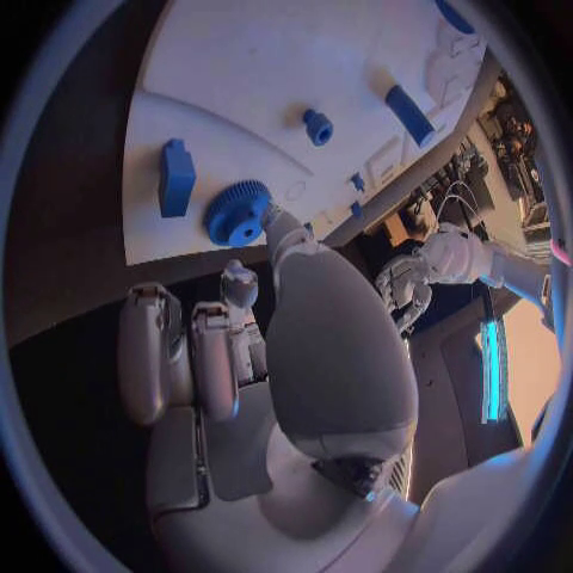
Is the spot at (265, 156) more in the foreground than the spot at (291, 171)?
A: Yes
B: No
Answer:
A: Yes
The spot at (289, 162) from the spot at (236, 193), distance?
A: 1.8 inches
B: 2.7 inches
Answer:
A: 1.8 inches
Does the spot at (336, 198) or the spot at (316, 193) sit farther from the camera?
A: the spot at (336, 198)
B: the spot at (316, 193)
Answer:
A: the spot at (336, 198)
Which of the spot at (236, 193) and the spot at (408, 166) is at the front, depth-wise?
A: the spot at (236, 193)
B: the spot at (408, 166)
Answer:
A: the spot at (236, 193)
Tell me if the spot at (289, 162) is beyond 6 inches from the camera.
A: No
B: Yes
Answer:
A: No
Give an estimate of the distance between the spot at (265, 156) and the spot at (336, 198).
A: 2.5 inches
B: 3.9 inches
C: 6.2 inches
D: 9.8 inches
Answer:
C: 6.2 inches
need distance the spot at (316, 193) to the spot at (291, 171)
A: 8.5 inches
B: 2.7 inches
C: 4.8 inches
D: 1.5 inches
Answer:
B: 2.7 inches
